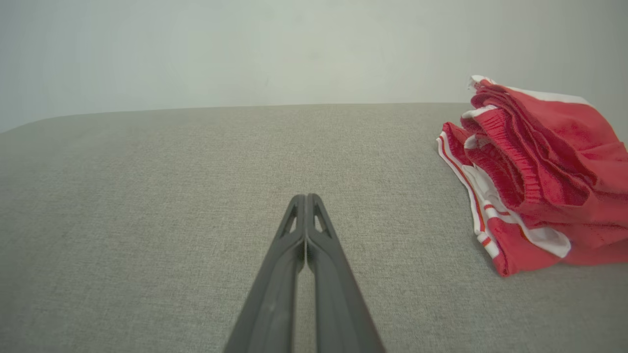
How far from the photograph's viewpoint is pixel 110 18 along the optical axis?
53.4 centimetres

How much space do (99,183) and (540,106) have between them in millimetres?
435

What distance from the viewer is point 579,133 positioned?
0.616ft

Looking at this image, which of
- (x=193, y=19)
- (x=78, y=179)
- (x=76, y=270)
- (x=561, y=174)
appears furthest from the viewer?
(x=193, y=19)

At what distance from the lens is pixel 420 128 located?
0.330 m

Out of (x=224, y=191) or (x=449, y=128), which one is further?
(x=449, y=128)

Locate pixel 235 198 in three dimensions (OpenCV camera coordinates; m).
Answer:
(-0.076, 0.003, 0.232)

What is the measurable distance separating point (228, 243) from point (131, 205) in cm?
11.9

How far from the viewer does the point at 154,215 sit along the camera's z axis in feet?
0.728

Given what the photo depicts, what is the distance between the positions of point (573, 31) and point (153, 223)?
0.880 m

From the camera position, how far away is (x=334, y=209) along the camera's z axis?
21.7cm

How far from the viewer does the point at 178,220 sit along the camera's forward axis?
21.6 centimetres

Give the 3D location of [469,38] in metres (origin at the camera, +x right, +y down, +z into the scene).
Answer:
(0.353, -0.355, 0.524)

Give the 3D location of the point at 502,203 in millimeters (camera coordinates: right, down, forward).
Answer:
(153, 7, 191)

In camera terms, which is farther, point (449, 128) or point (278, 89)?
point (278, 89)

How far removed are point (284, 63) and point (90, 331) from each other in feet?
1.966

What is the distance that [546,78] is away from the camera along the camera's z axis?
56.1cm

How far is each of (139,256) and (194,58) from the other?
572 millimetres

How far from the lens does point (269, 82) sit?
0.609 metres

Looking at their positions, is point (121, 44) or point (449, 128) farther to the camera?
point (121, 44)

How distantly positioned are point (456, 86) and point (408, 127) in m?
0.380

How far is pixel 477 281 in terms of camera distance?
16.8 cm

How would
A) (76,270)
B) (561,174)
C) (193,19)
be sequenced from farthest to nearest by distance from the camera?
1. (193,19)
2. (76,270)
3. (561,174)
